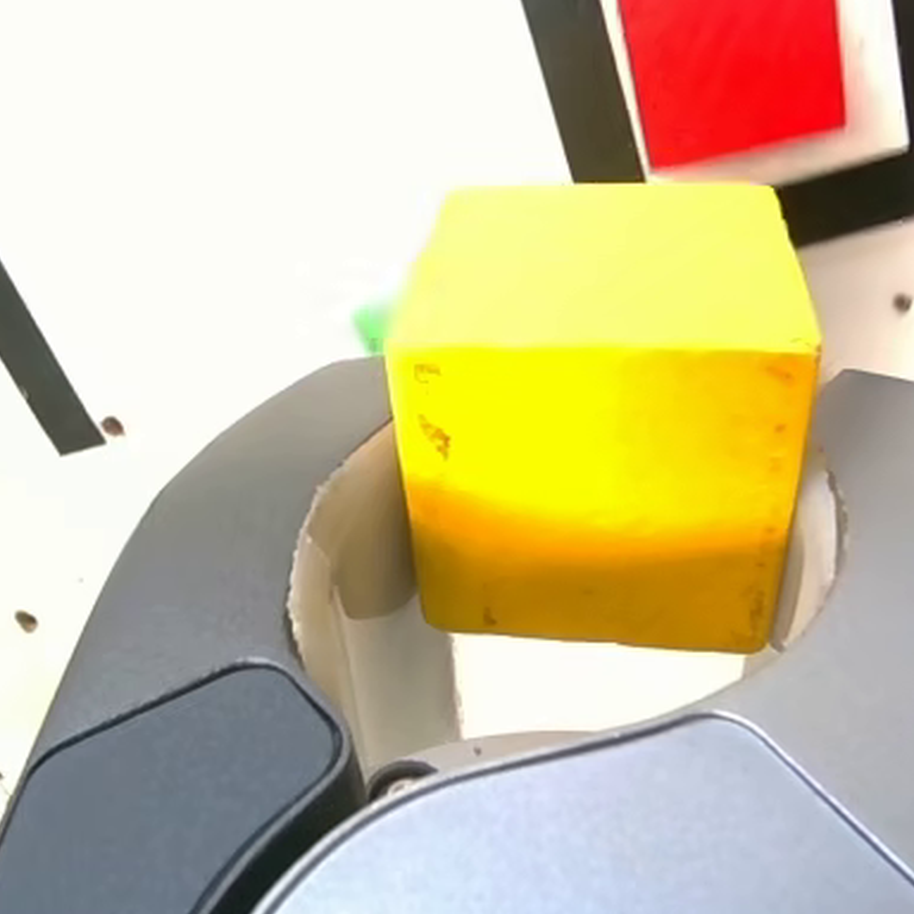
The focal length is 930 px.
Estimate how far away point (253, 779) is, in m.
0.07
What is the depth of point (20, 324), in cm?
29.1
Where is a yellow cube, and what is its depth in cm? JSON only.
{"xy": [605, 346], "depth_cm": 8.5}
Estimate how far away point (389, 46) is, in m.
0.23
